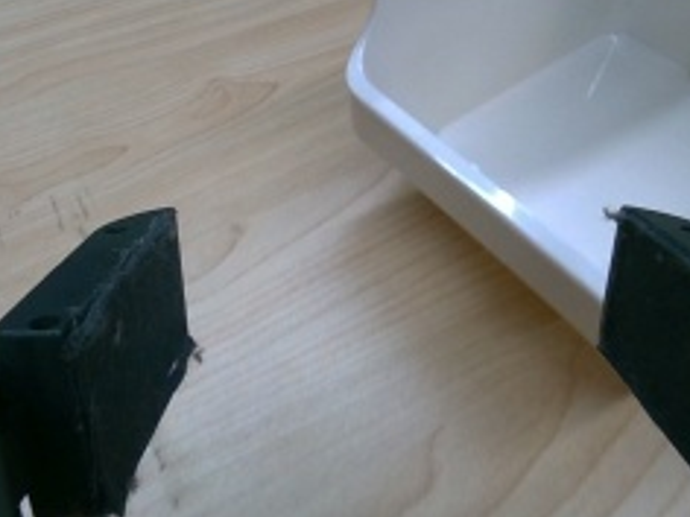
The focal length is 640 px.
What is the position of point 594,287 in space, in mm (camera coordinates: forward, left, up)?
(143, -57, -7)

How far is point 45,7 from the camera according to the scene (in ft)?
0.985

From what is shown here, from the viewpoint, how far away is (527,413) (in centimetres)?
18.3

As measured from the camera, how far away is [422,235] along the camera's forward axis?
0.222 metres

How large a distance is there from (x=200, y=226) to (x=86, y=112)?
0.261 feet

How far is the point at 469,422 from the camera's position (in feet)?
0.595

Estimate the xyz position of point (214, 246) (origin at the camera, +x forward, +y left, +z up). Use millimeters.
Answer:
(218, 44, 4)

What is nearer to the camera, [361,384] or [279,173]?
[361,384]

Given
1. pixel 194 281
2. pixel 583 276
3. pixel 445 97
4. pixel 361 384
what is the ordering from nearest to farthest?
pixel 583 276 < pixel 361 384 < pixel 194 281 < pixel 445 97

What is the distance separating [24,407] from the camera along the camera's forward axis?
0.237ft

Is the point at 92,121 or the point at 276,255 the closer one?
the point at 276,255

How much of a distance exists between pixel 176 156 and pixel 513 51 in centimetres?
13.7

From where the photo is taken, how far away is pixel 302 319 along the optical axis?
0.661 ft

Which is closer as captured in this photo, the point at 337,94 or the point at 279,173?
the point at 279,173

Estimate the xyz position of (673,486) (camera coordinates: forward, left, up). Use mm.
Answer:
(171, -90, -63)

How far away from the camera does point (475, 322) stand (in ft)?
0.659

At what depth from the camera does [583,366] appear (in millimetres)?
192

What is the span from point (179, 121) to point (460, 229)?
4.71 inches

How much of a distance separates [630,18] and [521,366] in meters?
0.172

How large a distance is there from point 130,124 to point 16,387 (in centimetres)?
20.0

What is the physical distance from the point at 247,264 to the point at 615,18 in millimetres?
192

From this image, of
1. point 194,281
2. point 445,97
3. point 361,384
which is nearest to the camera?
point 361,384

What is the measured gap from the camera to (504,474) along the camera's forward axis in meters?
0.173
